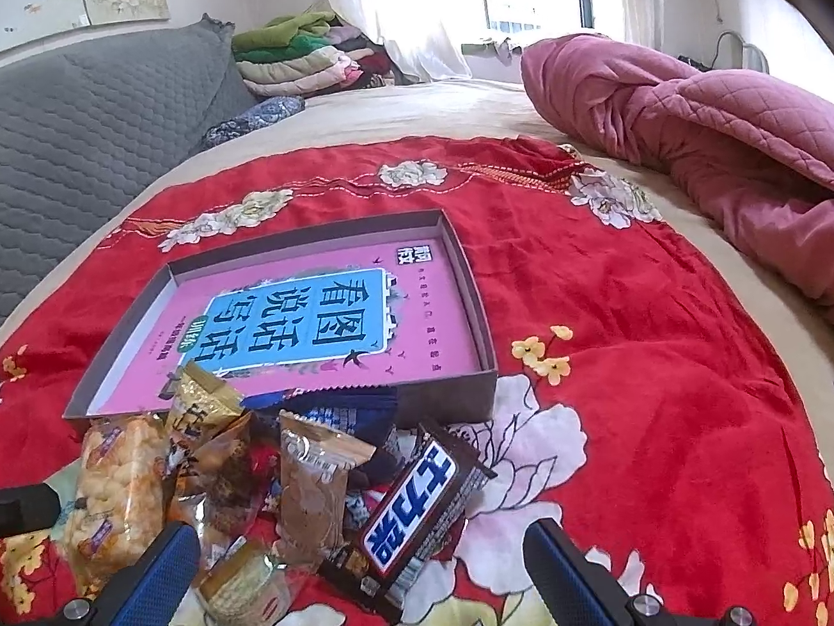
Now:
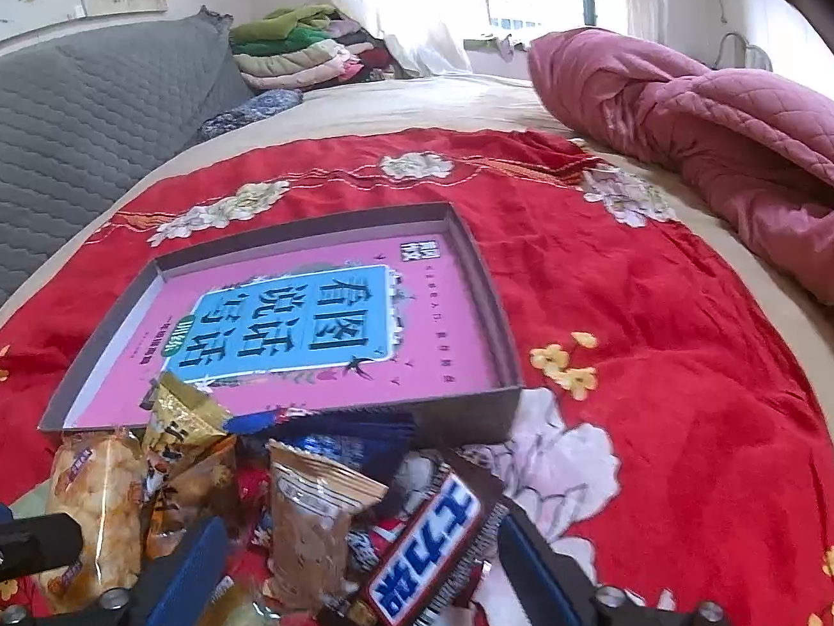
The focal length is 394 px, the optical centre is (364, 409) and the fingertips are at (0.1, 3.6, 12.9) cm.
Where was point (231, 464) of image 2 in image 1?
[245, 438]
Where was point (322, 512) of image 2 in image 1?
[323, 469]
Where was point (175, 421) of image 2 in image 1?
[196, 403]
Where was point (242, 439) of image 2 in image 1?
[256, 414]
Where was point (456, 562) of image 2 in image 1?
[437, 516]
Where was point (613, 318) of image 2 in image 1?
[591, 313]
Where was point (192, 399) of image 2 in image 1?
[211, 384]
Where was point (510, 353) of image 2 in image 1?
[488, 343]
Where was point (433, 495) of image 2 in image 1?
[417, 459]
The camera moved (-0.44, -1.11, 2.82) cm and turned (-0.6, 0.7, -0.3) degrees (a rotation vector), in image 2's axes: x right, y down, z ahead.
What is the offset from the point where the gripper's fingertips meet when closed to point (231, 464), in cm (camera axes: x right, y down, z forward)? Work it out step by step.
Match in image 1: (245, 438)
Lens distortion: small
With the camera's turn undone = (245, 438) rotated by (0.6, -0.7, 0.3) degrees = (240, 433)
Parallax in y = 433 - 464 = -31 px
Pixels from centre = 433 - 409 = 24 px
Depth = (focal length * move down - pixels from centre * move ahead) / parallax = (394 * (-1.11) - 24 * 2.82) / (-31) = (-437.34 - 67.68) / (-31) = -505.02 / (-31) = 16.3 cm
Right of the camera ≈ -5.7 cm
Down from the camera ≈ 2.4 cm
Offset = (right, down, depth) - fingertips = (-5.7, 2.4, 16.3) - (0.1, 3.6, 12.9) = (-5.8, -1.2, 3.4) cm
Would the fingertips close on that exact spot? no
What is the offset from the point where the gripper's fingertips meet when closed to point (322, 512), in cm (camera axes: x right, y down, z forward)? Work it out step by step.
Match in image 1: (323, 469)
Lens distortion: small
With the camera's turn undone = (323, 469) rotated by (0.6, -0.7, 0.3) degrees = (318, 465)
Parallax in y = 465 - 512 = -47 px
Pixels from centre = 465 - 409 = 56 px
Depth = (focal length * move down - pixels from centre * move ahead) / parallax = (394 * (-1.11) - 56 * 2.82) / (-47) = (-437.34 - 157.92) / (-47) = -595.26 / (-47) = 12.7 cm
Right of the camera = (x - centre x) * depth / focal length = (322 - 364) * 12.7 / 394 = -1.4 cm
Down from the camera = (y - centre y) * depth / focal length = (512 - 409) * 12.7 / 394 = 3.3 cm
Offset = (right, down, depth) - fingertips = (-1.4, 3.3, 12.7) - (0.1, 3.6, 12.9) = (-1.5, -0.3, -0.2) cm
Would the fingertips close on that exact spot? yes
